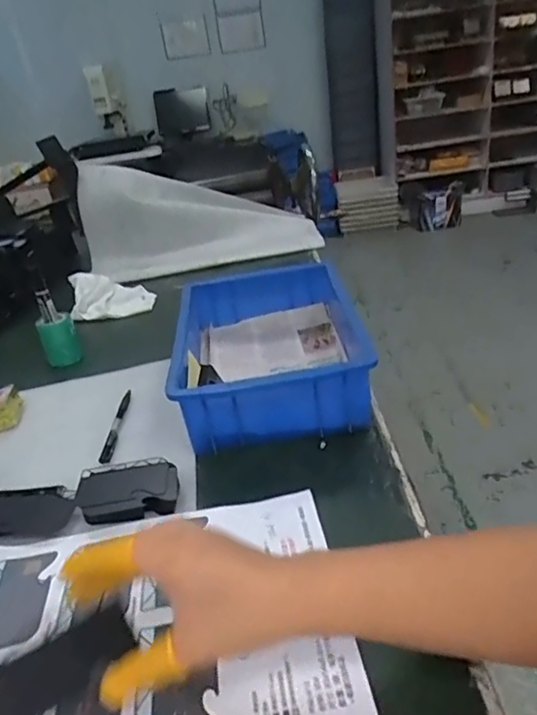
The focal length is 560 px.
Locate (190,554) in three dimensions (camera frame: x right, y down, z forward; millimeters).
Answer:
(-43, 109, 310)

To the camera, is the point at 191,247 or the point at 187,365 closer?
the point at 187,365

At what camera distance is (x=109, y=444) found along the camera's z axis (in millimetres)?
592

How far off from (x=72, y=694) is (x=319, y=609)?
18.2 centimetres

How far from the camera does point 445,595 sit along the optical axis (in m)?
0.31

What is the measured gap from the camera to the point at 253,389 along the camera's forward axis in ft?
1.74

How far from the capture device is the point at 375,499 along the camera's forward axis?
1.623 ft

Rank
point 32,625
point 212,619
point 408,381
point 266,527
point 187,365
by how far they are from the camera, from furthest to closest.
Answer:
point 408,381, point 187,365, point 266,527, point 32,625, point 212,619

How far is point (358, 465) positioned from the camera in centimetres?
53.6

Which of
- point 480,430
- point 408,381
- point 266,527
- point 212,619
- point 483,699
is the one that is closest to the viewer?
point 212,619

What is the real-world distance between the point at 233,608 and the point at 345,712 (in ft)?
0.35

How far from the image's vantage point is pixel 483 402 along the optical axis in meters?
1.94

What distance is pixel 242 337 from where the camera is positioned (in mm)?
763

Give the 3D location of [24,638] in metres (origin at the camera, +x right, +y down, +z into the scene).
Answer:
(-0.176, 0.203, 0.405)

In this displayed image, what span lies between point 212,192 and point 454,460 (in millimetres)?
1154

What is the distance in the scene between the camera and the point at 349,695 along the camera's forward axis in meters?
0.35

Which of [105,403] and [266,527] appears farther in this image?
[105,403]

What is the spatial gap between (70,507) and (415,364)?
1.70 meters

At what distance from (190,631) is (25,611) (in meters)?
0.19

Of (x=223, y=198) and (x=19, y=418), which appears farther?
(x=223, y=198)

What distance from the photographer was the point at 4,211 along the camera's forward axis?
42.64 inches

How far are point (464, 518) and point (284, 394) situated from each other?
3.611 ft

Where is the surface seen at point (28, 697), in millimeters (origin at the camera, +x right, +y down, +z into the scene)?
(-157, 222, 367)
